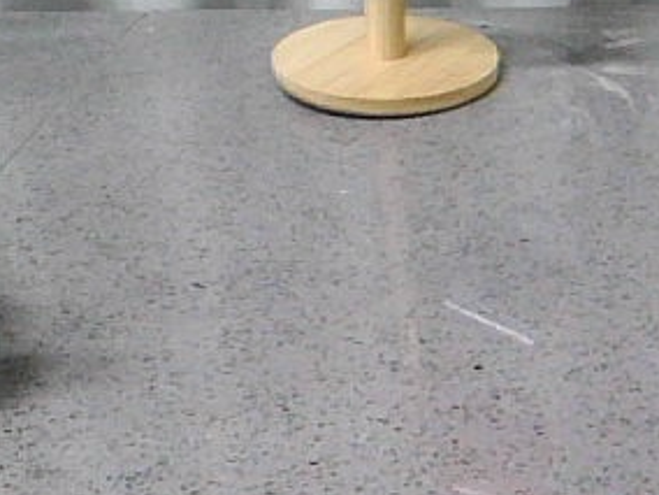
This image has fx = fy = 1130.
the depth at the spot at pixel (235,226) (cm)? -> 49.0
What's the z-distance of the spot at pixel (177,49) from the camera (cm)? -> 70.0
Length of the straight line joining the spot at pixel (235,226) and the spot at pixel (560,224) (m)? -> 0.137
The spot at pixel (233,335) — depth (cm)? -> 41.4
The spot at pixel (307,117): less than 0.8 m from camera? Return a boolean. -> true
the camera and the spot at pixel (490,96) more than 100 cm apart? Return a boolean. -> false
